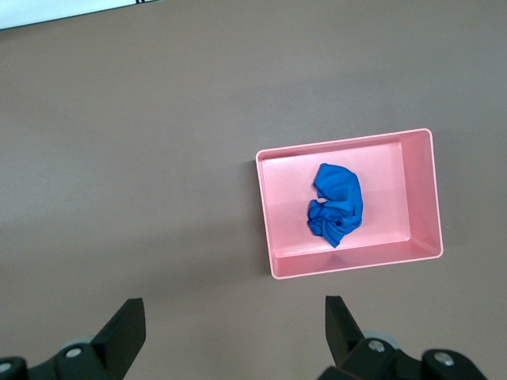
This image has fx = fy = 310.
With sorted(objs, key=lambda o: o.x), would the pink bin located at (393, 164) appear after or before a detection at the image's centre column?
After
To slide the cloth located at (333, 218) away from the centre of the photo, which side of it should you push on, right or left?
Left
